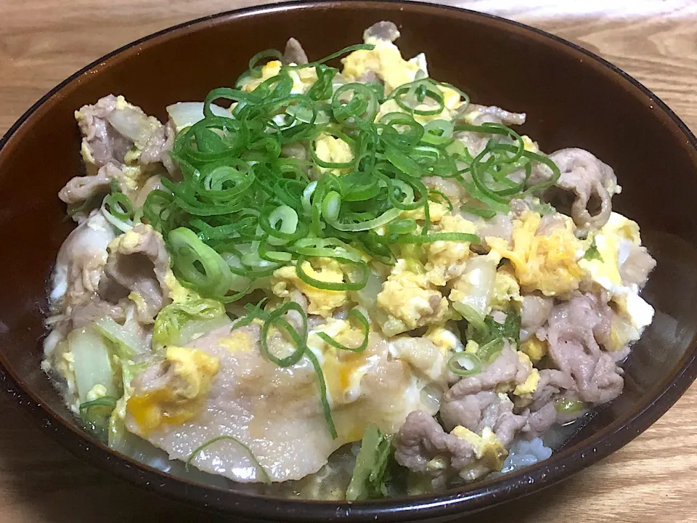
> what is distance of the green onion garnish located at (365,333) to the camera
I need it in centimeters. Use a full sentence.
From where the picture was taken, the green onion garnish located at (365,333) is about 25.2cm away.
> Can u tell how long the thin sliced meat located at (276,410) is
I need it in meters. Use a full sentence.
The overall length of the thin sliced meat located at (276,410) works out to 0.075m.
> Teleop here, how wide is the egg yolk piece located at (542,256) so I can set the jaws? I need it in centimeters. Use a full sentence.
Edge to edge, the egg yolk piece located at (542,256) spans 2.2cm.
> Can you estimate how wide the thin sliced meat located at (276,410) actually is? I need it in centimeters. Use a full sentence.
From the image, the width of the thin sliced meat located at (276,410) is estimated at 3.9cm.
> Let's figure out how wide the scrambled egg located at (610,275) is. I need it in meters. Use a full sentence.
A gripper closing on the scrambled egg located at (610,275) needs an opening of about 0.017m.
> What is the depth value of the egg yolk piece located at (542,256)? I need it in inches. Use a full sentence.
The estimated depth of the egg yolk piece located at (542,256) from the camera is 10.4in.
